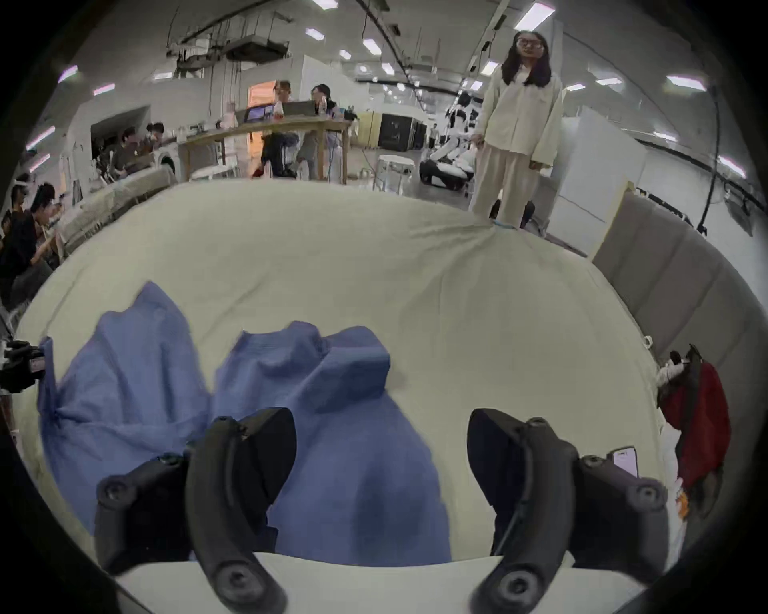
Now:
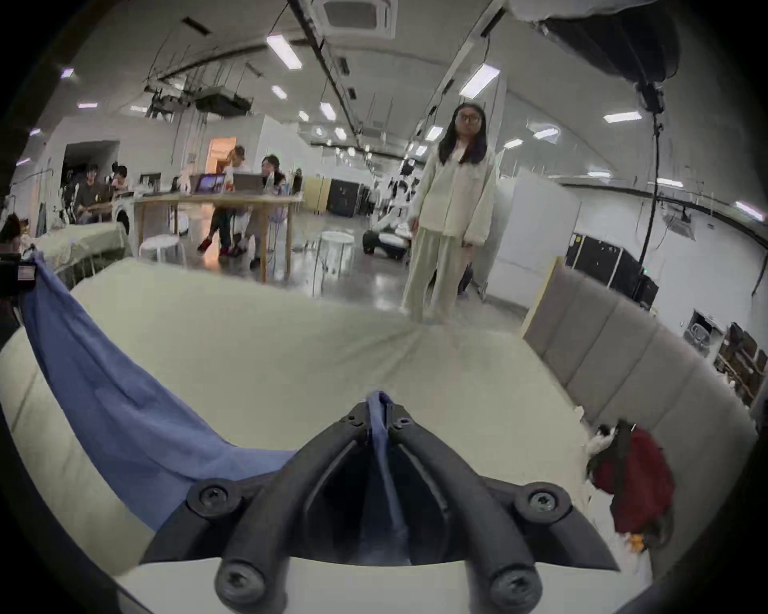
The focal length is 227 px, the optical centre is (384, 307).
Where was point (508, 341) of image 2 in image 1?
[578, 260]
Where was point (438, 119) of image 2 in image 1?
[493, 54]
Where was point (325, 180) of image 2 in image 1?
[375, 114]
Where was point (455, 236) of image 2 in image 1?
[524, 154]
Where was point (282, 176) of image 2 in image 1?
[334, 104]
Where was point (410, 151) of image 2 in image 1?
[465, 86]
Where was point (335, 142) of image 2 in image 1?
[383, 78]
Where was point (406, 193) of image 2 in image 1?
[464, 123]
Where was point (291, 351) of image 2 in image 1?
[360, 227]
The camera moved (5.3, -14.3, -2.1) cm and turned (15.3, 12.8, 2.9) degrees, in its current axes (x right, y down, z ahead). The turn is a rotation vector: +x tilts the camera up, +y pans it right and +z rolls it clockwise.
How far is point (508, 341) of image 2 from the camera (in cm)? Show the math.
In image 1: (578, 260)
Lens distortion: too large to triangulate
Depth ≈ 77.7 cm
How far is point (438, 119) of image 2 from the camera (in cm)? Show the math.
In image 1: (493, 54)
Lens distortion: too large to triangulate
Depth ≈ 474.0 cm
